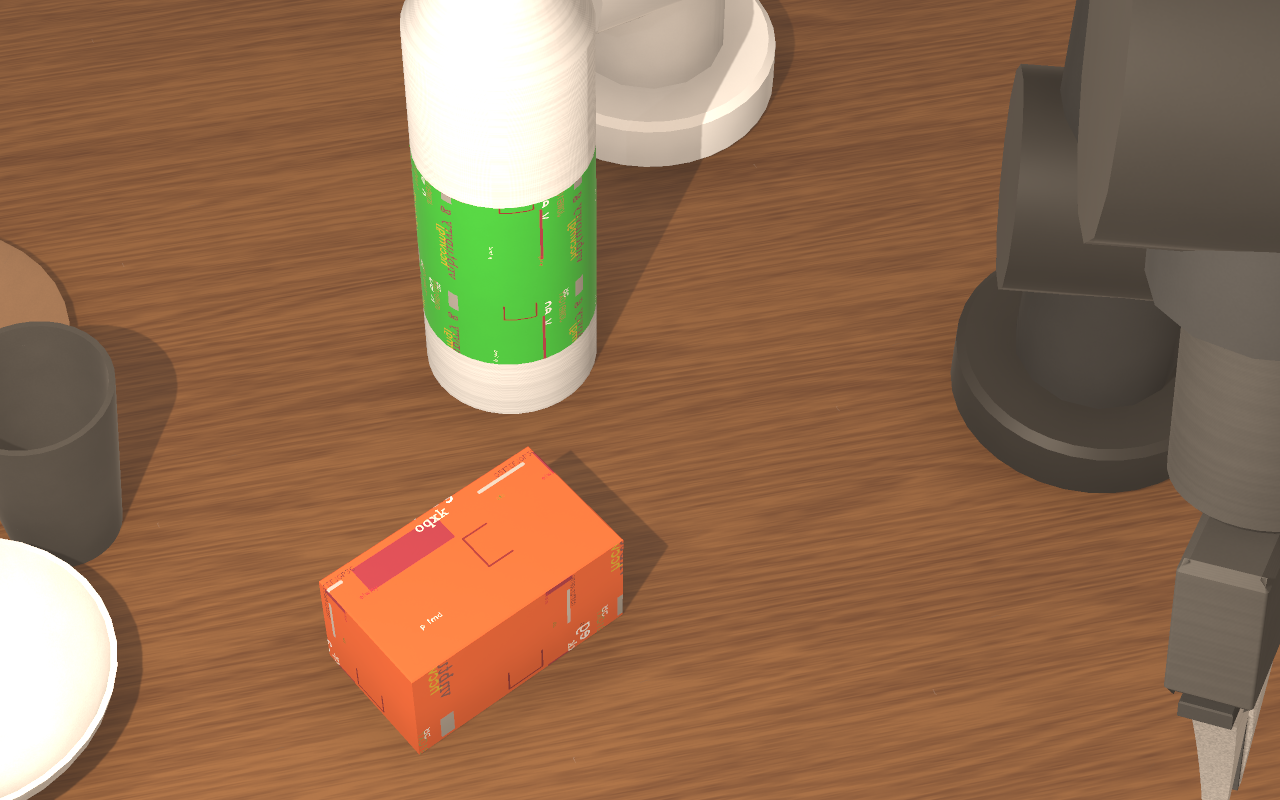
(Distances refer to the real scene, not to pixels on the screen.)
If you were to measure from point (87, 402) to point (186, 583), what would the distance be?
0.326ft

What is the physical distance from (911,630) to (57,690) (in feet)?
1.32

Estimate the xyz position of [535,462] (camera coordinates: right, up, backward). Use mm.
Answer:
(-49, -29, -1239)

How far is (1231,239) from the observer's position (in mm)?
695

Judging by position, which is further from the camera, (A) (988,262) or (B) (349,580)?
(A) (988,262)

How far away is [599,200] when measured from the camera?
1428 millimetres

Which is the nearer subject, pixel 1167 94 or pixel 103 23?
pixel 1167 94

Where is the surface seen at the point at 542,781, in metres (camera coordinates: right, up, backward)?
(-0.045, -0.175, -1.205)

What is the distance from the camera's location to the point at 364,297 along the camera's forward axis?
1.38m

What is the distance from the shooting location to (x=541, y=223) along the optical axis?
122.9 cm

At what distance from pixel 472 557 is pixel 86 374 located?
20.8cm

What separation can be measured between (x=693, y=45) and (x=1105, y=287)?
30.9cm

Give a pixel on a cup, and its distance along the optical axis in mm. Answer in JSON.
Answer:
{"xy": [46, 410], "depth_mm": 1271}

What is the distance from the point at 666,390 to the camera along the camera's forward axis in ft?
4.42

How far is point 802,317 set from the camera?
54.27 inches

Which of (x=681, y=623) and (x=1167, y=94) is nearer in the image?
(x=1167, y=94)

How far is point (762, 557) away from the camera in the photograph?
128.4cm

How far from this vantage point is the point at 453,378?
1.33 meters
